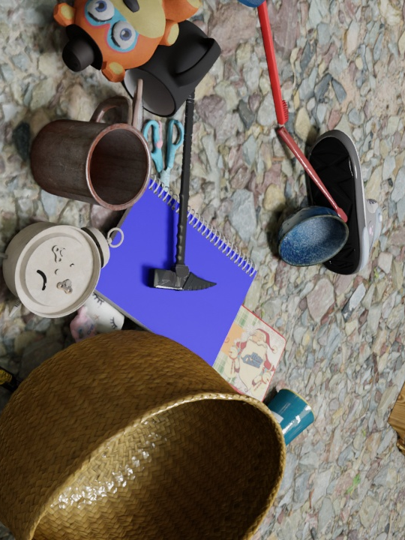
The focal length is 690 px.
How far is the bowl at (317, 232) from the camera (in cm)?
110.2
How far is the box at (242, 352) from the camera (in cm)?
95.8
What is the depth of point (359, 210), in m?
1.129
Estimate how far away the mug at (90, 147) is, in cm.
74.7
